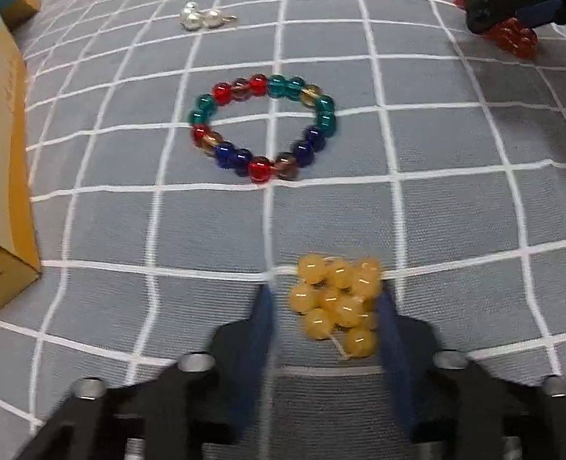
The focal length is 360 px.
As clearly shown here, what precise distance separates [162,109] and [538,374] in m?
0.200

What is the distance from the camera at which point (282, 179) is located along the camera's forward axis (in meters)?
0.142

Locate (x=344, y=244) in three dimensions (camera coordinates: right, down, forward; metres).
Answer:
(0.022, 0.005, 0.126)

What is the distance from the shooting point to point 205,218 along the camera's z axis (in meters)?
0.139

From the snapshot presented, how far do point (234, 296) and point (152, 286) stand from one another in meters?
0.033

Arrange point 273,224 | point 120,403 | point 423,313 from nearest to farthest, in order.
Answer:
point 120,403 < point 423,313 < point 273,224

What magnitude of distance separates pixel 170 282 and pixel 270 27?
15.5cm

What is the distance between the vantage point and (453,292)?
0.111 metres

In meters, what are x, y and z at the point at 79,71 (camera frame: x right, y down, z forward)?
(-0.146, -0.108, 0.206)

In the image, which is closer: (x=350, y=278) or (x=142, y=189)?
(x=350, y=278)

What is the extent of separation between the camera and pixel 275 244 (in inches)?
5.08

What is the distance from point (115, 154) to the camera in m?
0.164

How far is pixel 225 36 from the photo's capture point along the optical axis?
191 millimetres

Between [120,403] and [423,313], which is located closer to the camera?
[120,403]

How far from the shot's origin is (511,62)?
15.5cm

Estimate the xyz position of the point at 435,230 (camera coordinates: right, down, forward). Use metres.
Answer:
(0.055, 0.000, 0.122)

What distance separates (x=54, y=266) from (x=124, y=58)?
0.140m

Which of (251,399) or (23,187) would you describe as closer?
(251,399)

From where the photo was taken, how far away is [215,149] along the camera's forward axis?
14.9 centimetres

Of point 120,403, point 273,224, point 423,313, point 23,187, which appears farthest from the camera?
point 23,187

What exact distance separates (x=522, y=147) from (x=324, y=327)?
0.116 m

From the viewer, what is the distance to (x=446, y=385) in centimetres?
6.8

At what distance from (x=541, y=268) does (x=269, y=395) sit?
106 mm
